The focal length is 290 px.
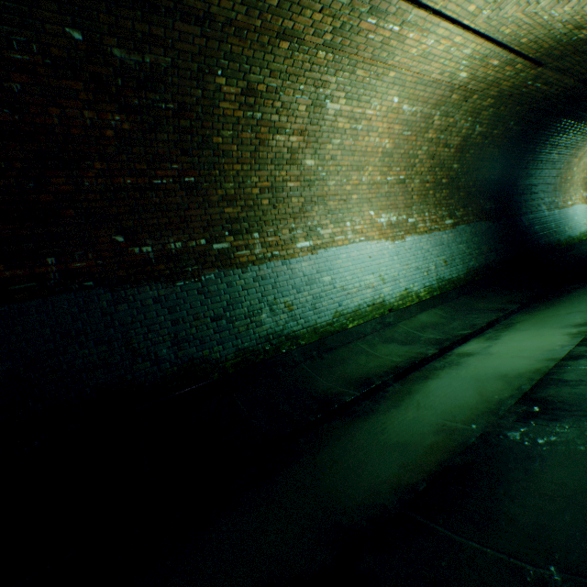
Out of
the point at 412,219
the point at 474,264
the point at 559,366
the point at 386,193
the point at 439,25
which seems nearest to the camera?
the point at 559,366

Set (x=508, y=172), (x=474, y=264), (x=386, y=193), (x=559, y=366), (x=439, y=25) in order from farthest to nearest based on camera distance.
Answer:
(x=508, y=172)
(x=474, y=264)
(x=386, y=193)
(x=439, y=25)
(x=559, y=366)

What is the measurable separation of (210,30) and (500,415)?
16.8 feet

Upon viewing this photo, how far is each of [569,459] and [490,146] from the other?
944 cm

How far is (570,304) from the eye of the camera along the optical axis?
5.87 meters

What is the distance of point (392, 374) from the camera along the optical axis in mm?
4242

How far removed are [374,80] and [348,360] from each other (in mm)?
4789

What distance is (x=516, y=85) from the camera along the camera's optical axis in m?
6.35

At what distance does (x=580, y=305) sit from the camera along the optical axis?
219 inches

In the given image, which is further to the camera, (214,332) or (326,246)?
(326,246)

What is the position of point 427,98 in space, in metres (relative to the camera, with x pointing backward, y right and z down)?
(-5.91, 2.71, -3.92)

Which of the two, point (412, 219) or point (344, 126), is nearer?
point (344, 126)

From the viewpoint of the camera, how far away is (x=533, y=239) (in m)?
10.9

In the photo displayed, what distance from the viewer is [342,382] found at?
14.3 feet

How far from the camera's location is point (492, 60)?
5.27 meters

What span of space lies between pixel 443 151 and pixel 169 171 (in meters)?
6.74

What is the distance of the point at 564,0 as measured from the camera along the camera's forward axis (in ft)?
13.4

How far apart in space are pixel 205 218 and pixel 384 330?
4012 mm

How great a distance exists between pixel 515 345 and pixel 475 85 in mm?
5200

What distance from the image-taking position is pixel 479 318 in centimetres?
614

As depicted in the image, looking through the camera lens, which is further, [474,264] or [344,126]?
[474,264]

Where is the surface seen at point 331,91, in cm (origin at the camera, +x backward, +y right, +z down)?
(-479, 62, -330)

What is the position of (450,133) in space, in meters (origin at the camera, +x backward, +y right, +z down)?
(-7.17, 3.84, -3.91)
